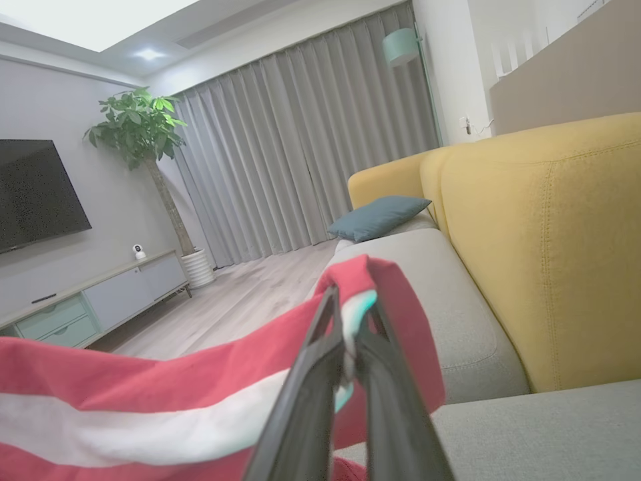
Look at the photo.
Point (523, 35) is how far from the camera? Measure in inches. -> 56.8 in.
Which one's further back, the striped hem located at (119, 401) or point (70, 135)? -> Point (70, 135).
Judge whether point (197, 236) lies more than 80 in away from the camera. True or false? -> True.
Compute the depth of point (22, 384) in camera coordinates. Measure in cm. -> 16.6 cm.
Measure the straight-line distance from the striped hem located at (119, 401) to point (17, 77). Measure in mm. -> 3497 mm.
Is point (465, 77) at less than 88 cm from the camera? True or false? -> False.
